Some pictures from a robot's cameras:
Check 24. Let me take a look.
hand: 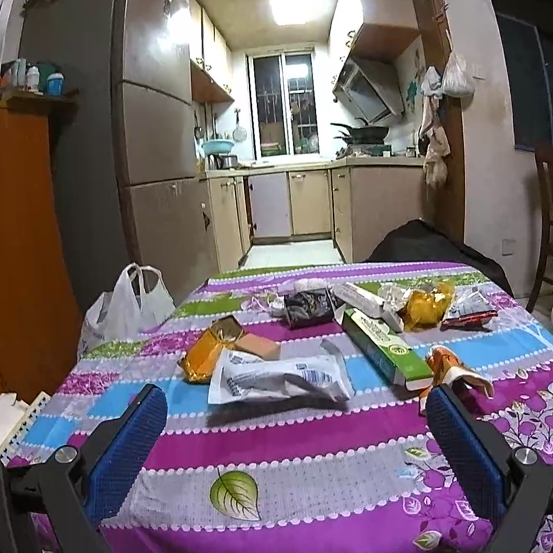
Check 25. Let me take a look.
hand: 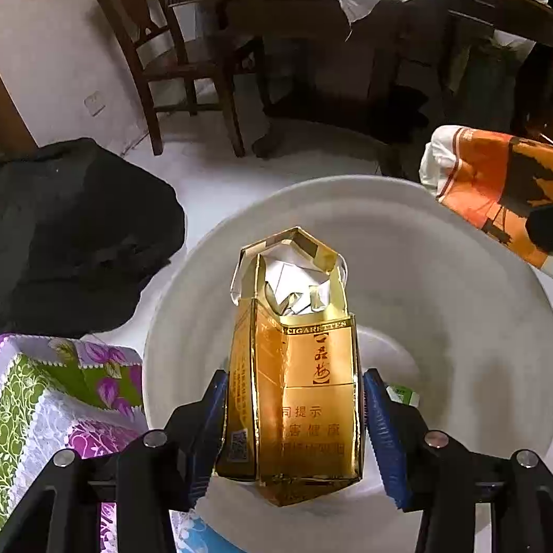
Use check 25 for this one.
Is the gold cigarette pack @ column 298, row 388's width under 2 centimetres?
No

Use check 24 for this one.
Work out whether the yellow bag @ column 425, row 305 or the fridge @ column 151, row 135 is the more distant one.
The fridge

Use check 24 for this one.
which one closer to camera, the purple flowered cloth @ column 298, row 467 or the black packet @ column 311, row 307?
The purple flowered cloth

